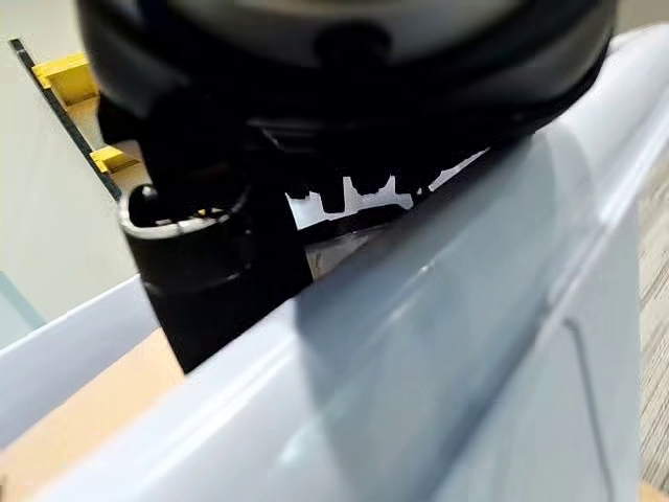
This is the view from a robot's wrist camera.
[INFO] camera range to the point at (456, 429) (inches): 3.2
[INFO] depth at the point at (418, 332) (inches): 2.4
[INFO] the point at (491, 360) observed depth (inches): 3.5
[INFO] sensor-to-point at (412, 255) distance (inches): 2.6
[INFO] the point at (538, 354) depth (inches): 4.0
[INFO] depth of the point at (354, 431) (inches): 2.2
